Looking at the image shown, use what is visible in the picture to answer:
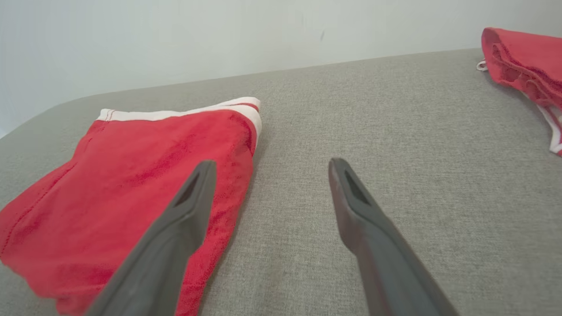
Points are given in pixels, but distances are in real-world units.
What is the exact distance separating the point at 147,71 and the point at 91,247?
23.33 inches

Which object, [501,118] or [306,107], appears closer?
[501,118]

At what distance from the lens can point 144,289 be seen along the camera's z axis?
0.062 metres

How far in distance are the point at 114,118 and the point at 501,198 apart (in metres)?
0.315

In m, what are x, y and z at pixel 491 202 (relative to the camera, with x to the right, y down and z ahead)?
(0.128, 0.027, 0.167)

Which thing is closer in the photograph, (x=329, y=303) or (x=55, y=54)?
(x=329, y=303)

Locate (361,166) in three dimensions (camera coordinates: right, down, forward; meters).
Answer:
(0.061, 0.006, 0.212)

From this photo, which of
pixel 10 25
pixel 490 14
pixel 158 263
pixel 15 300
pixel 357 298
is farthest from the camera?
pixel 10 25

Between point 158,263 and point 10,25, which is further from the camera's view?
point 10,25

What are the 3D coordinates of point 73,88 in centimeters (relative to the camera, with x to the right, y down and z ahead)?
(-56.0, -18.7, 75.5)

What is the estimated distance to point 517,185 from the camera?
170mm

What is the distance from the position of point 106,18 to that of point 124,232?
24.67 inches

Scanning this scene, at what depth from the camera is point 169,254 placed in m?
0.072

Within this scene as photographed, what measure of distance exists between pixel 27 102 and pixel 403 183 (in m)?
1.076

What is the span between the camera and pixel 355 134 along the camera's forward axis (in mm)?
242

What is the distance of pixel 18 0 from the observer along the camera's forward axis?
63.6 cm

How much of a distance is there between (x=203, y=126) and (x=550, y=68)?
0.268 m

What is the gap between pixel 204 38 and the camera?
593 mm

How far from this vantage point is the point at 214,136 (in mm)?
214

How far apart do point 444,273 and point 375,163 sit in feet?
0.292

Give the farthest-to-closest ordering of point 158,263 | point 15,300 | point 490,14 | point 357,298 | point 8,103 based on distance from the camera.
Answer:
point 8,103, point 490,14, point 15,300, point 357,298, point 158,263

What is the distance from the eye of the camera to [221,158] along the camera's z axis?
0.659ft

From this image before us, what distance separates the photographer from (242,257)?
17.9 centimetres
